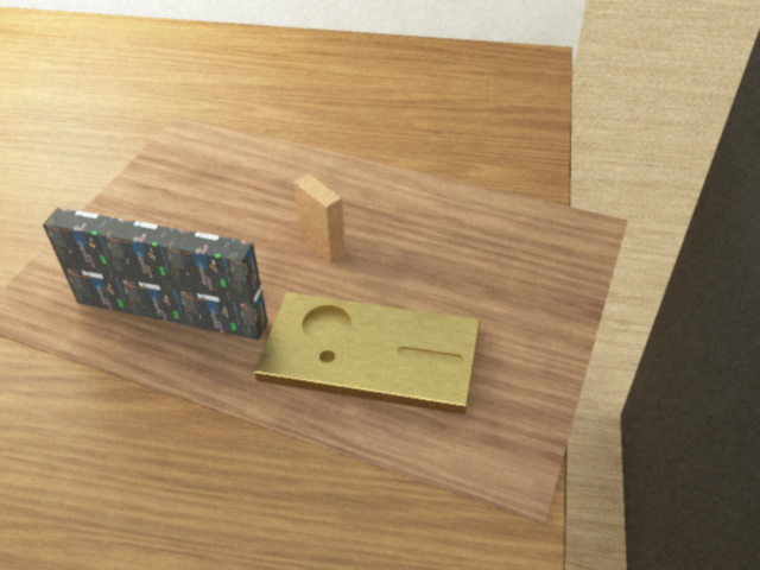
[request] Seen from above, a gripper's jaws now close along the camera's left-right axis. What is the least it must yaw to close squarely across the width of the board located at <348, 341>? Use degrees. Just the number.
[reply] 77
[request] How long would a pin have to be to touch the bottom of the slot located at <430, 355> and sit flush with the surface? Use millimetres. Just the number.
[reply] 3
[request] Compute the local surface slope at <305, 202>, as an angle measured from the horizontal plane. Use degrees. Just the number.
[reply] 90
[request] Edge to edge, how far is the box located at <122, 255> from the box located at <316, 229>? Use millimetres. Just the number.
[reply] 100
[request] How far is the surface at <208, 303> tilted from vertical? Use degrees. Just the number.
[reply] 0
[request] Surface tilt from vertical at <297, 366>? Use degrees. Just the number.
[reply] 90
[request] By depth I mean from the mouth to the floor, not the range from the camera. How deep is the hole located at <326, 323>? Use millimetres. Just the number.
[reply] 8
